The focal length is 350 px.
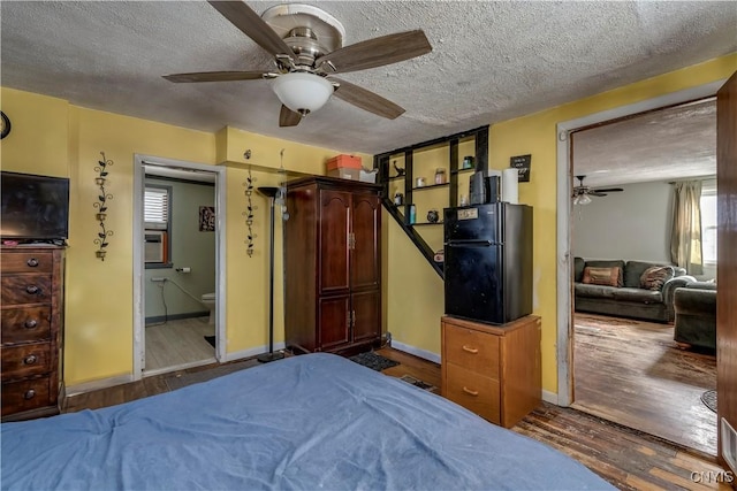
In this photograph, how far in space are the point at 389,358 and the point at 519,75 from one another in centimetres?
301

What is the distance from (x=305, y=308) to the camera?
3.73 m

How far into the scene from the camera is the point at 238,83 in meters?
2.43

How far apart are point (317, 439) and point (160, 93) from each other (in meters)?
2.71

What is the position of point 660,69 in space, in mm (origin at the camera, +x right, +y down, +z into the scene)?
(1876, -1132, 2221)

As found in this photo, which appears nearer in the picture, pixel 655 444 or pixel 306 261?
pixel 655 444

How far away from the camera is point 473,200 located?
2762mm

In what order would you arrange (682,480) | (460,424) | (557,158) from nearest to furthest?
(460,424), (682,480), (557,158)

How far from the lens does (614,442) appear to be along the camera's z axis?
7.41ft

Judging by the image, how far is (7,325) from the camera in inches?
86.7

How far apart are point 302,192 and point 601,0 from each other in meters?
2.90

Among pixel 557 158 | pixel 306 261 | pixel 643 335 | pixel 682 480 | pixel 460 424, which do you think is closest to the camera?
pixel 460 424

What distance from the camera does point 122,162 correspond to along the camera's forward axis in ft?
10.3

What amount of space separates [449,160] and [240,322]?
2.86 m

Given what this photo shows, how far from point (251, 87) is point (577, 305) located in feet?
21.0

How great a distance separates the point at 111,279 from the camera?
10.1 feet

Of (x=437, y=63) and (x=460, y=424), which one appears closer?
(x=460, y=424)

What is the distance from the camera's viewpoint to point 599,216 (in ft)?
23.1

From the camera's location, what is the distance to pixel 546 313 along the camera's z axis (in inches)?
114

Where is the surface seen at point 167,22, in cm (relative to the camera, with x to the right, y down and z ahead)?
(-101, -112, 174)

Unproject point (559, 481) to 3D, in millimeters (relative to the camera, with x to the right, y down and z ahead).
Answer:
(515, 638, 934)

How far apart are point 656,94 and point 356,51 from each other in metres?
2.16

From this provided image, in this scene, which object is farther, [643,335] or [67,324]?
[643,335]
